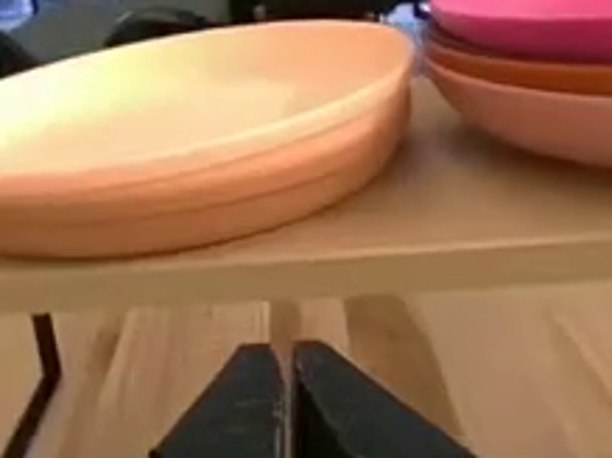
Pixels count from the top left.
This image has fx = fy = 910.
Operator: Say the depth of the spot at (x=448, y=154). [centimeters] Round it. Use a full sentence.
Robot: The depth at the spot at (x=448, y=154) is 32 centimetres.
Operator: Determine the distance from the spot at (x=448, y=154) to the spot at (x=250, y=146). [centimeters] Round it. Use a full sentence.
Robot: Between the spot at (x=448, y=154) and the spot at (x=250, y=146), the distance is 9 centimetres.
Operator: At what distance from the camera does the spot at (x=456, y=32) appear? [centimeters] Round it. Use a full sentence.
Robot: The range from the camera to the spot at (x=456, y=32) is 29 centimetres.
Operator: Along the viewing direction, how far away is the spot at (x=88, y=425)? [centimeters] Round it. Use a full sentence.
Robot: The distance between the camera and the spot at (x=88, y=425) comes out to 44 centimetres.
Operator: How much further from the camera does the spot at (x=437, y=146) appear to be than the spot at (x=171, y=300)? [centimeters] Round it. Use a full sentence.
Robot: The depth offset of the spot at (x=437, y=146) relative to the spot at (x=171, y=300) is 7 centimetres.
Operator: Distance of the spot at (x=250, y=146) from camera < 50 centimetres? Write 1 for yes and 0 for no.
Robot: 1
